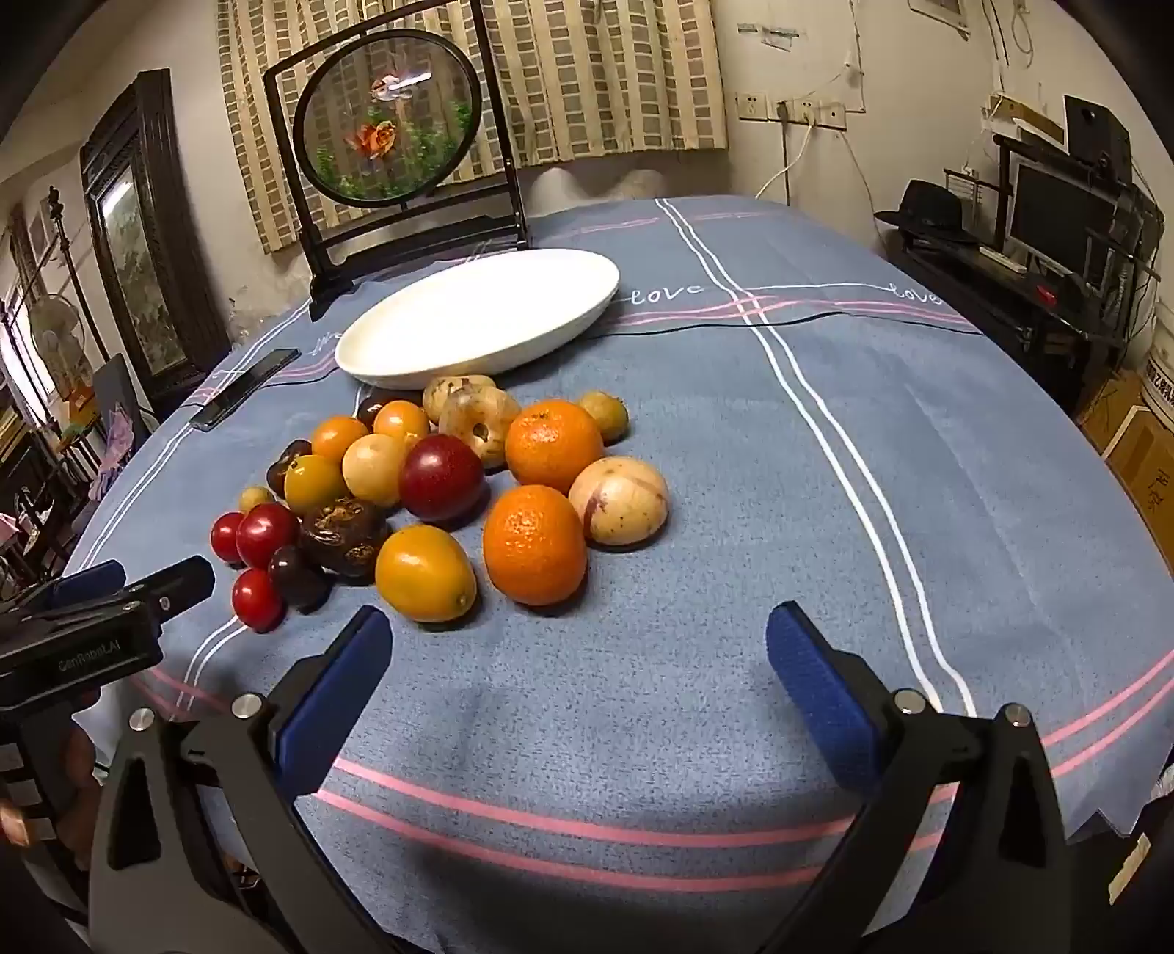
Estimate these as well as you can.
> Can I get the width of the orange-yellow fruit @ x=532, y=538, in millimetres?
approx. 36 mm
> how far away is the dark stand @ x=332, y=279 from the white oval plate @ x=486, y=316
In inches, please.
approx. 16.6 in
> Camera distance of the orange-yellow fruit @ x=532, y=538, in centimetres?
approx. 15.1 cm
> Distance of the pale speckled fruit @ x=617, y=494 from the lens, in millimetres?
approx. 174 mm
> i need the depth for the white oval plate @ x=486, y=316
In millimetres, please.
approx. 392 mm
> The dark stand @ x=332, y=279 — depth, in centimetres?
approx. 60.5 cm
